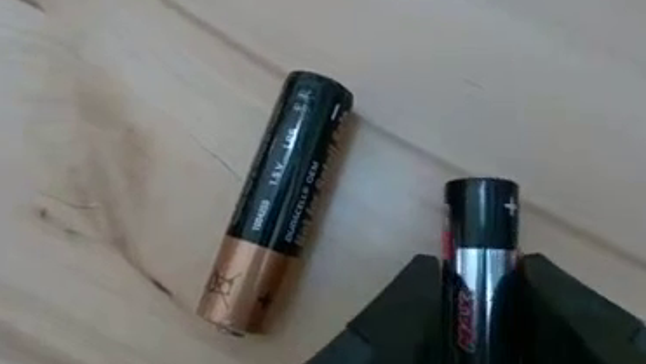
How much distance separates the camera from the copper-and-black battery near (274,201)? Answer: The copper-and-black battery near (274,201) sits about 10.4 cm away.
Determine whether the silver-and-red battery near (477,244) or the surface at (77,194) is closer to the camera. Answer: The silver-and-red battery near (477,244) is nearer the lens.
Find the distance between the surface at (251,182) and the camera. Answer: Estimated at 10.7 cm.
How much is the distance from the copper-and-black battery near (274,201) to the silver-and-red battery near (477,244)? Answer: Around 3.7 cm, point to point.
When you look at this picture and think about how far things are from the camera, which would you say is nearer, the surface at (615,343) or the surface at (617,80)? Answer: The nearer one is the surface at (615,343).
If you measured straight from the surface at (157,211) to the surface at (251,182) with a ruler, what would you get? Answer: I get 2.3 cm.
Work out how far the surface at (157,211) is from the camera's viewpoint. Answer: The surface at (157,211) sits about 11.8 cm away.
